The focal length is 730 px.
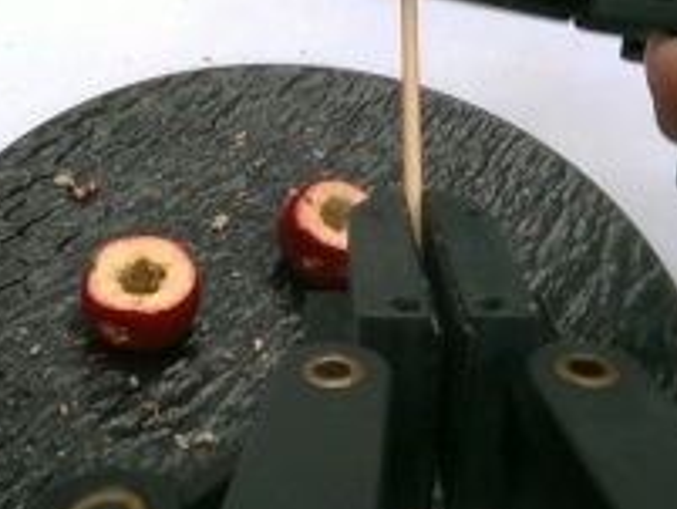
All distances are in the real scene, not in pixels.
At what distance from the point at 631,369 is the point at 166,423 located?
130 mm

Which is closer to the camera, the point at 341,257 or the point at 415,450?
the point at 415,450

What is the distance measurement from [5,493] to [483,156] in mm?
174

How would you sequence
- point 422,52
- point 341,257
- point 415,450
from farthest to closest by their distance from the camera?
point 422,52
point 341,257
point 415,450

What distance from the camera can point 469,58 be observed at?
0.328 metres

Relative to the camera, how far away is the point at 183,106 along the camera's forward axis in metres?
0.246

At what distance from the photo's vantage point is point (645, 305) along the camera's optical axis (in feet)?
0.692

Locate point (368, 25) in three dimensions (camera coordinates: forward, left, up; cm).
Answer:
(33.6, -1.4, 10.7)

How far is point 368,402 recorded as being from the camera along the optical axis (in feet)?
0.224

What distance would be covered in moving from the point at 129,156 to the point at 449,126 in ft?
0.361

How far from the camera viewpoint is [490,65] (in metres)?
0.326

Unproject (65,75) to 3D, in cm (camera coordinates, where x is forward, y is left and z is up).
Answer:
(27.9, 10.6, 6.9)

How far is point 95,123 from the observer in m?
0.232

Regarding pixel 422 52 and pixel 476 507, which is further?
pixel 422 52

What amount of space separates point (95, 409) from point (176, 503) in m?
0.125

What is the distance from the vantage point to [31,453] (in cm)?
16.3

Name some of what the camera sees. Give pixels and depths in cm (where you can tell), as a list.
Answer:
- thin wooden skewer (405, 82)
- plate (8, 365): 17.6 cm

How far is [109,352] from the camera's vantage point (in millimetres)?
187
